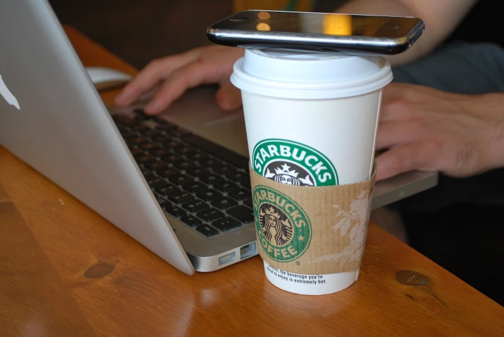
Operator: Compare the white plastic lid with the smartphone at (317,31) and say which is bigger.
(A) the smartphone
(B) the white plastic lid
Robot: A
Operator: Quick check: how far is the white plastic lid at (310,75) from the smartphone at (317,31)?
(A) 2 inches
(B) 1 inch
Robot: B
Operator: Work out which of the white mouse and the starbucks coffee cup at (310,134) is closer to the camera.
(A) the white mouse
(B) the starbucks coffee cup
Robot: B
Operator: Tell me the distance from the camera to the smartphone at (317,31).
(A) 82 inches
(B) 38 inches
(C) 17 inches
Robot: C
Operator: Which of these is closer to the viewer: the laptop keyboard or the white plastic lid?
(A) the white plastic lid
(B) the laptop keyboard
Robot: A
